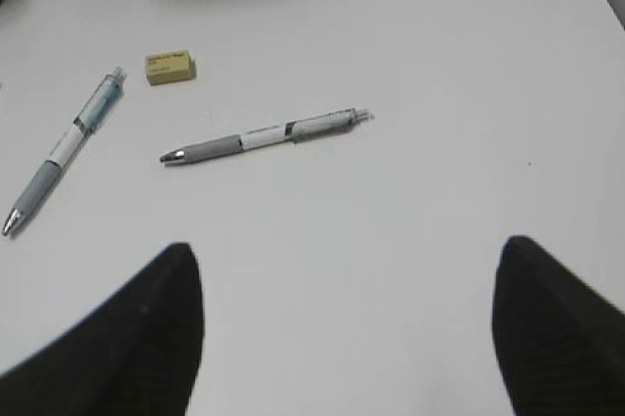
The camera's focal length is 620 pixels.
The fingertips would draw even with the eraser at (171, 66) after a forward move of 0.352 metres.
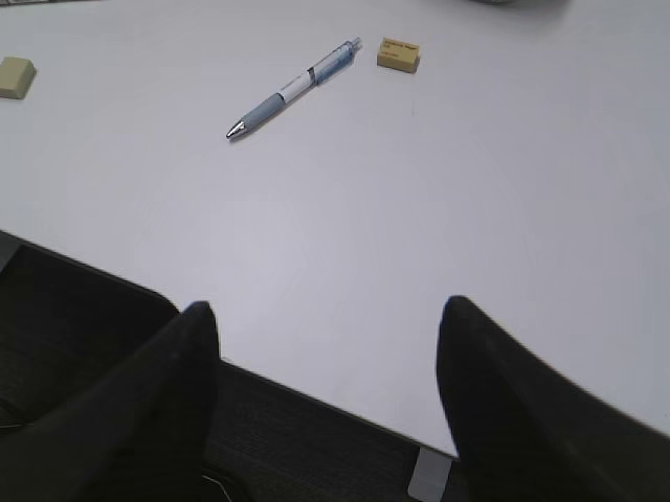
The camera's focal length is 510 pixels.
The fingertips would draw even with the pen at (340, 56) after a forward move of 0.348 metres.
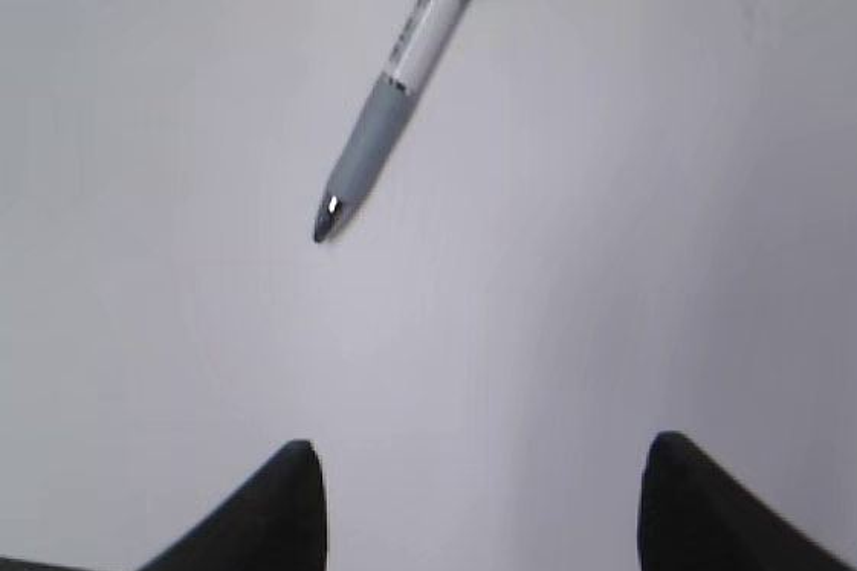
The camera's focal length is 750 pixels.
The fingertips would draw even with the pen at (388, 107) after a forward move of 0.134 metres.
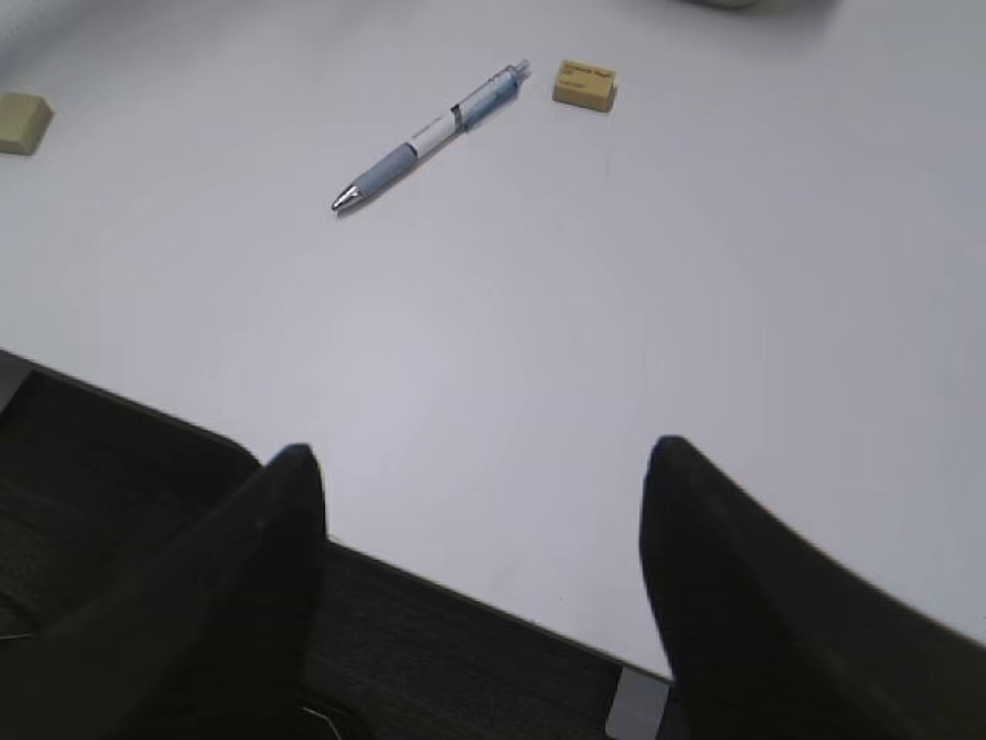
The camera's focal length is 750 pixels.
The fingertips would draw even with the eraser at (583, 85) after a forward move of 0.345 metres.
